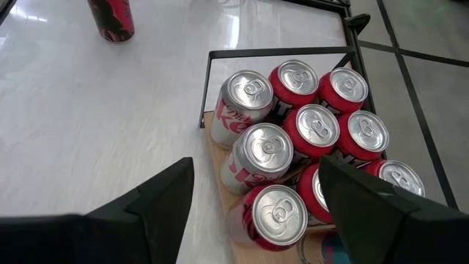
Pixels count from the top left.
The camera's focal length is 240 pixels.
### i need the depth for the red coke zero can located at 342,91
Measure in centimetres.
30.2 cm

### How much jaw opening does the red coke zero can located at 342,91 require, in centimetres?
6.4 cm

